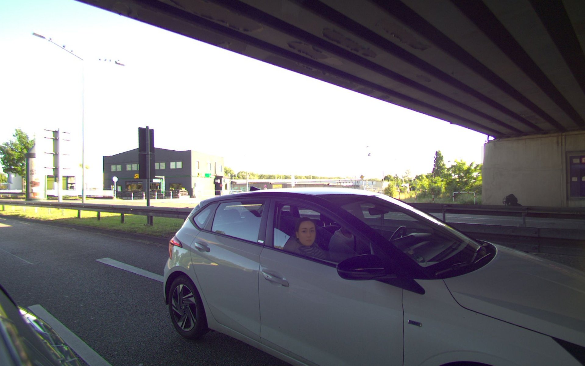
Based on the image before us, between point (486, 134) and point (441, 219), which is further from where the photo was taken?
point (486, 134)

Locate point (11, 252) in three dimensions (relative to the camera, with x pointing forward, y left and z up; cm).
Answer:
(739, 673, -167)

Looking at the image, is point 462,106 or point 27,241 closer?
point 27,241

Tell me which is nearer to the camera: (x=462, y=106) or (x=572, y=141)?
(x=462, y=106)

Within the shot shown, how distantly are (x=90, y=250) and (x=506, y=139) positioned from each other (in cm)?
2440

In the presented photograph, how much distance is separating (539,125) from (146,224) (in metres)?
24.2

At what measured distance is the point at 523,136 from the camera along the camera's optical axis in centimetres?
2030

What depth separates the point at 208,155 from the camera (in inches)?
2075

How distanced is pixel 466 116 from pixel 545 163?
8419mm

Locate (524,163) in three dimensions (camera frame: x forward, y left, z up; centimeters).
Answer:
(2007, -1561, 121)

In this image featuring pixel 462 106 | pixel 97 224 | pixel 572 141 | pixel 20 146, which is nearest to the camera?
pixel 97 224

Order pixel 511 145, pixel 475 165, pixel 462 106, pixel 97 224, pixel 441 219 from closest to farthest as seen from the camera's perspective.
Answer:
1. pixel 441 219
2. pixel 97 224
3. pixel 462 106
4. pixel 511 145
5. pixel 475 165

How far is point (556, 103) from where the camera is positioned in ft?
44.7

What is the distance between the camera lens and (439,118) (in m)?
15.9

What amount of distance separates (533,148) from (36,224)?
1113 inches

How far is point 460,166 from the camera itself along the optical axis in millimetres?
48981

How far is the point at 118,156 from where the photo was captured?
52059 mm

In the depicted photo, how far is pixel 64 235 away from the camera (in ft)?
33.6

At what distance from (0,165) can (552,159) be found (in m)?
61.7

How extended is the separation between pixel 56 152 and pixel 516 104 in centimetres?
2730

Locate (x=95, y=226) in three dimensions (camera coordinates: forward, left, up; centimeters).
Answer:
(1083, 685, -153)

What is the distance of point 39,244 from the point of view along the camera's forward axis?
8507 mm

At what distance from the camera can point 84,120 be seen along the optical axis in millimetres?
19373
